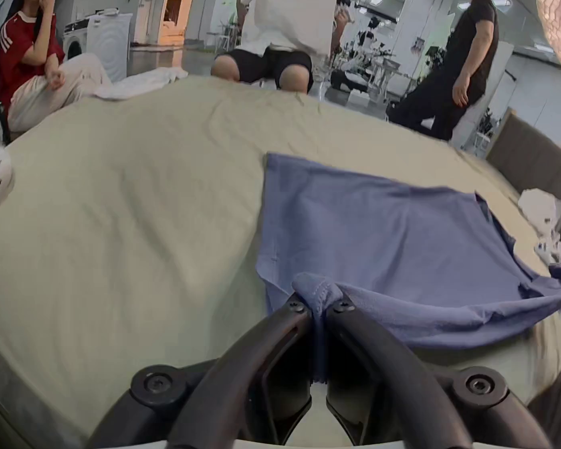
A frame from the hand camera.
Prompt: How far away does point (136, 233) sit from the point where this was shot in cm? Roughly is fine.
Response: about 28 cm

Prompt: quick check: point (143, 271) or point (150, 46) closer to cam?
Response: point (143, 271)

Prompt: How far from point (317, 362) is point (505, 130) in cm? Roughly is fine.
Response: about 152 cm

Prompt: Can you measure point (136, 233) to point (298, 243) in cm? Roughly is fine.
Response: about 22 cm

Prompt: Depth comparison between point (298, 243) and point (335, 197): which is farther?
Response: point (335, 197)

